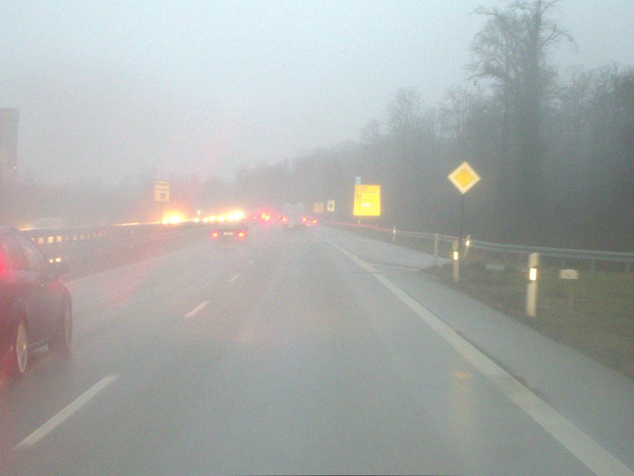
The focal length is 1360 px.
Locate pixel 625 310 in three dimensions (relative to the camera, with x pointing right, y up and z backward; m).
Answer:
(5.30, -1.24, -23.28)

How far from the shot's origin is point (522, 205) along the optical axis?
3300 cm

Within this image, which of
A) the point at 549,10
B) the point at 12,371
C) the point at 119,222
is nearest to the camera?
the point at 12,371

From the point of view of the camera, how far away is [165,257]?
221 feet

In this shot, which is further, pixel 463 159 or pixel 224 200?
pixel 224 200

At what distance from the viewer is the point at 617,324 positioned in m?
20.1

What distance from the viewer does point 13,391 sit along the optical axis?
1093 centimetres

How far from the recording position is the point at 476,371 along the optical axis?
33.1 meters

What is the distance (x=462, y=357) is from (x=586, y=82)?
725 cm

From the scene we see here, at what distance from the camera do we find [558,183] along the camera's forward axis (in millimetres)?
32744

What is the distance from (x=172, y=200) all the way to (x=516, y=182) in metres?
36.7

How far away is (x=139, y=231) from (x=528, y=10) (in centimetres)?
3775

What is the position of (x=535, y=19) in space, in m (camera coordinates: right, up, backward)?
(5.25, 5.20, -32.50)

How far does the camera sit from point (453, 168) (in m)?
33.1

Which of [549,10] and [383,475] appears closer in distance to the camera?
[383,475]

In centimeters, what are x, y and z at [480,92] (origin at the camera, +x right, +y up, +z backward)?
(397, 350, -3283)

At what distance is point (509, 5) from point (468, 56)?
155 cm

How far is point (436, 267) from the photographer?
109 feet

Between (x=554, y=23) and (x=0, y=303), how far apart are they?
2385 centimetres

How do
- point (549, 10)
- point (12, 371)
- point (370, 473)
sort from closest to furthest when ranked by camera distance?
point (370, 473) < point (12, 371) < point (549, 10)

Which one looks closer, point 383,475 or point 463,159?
point 383,475

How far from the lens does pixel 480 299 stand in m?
33.0

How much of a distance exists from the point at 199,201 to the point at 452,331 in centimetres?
3605
